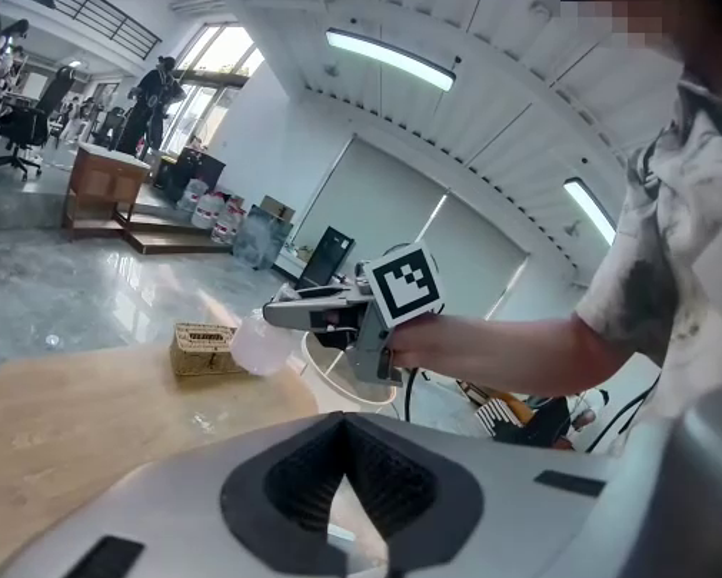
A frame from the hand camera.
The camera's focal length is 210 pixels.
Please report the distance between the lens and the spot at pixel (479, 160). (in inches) 105.5 inches from the camera.
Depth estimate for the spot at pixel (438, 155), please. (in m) Around 3.083 metres.
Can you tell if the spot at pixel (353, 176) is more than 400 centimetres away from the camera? no
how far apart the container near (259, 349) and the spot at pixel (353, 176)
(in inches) roughly 146.7 inches
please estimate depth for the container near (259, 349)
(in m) The camera is 0.237 metres from the container near (259, 349).
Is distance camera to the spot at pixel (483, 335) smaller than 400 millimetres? yes
